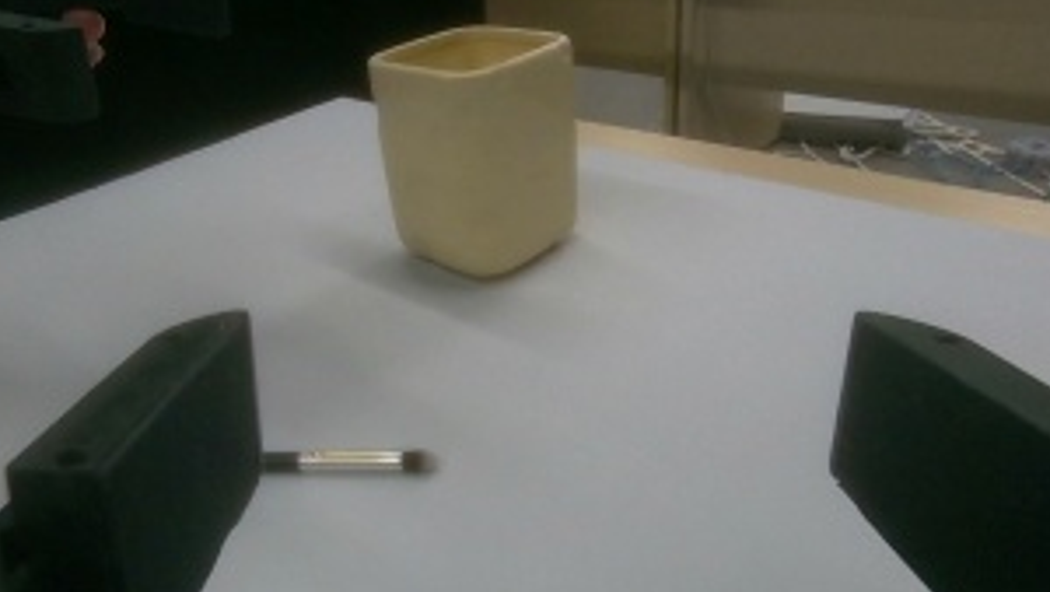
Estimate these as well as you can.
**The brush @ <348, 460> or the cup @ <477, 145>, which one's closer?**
brush

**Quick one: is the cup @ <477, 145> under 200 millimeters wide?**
Yes.

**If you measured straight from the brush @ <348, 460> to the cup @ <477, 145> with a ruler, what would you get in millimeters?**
156

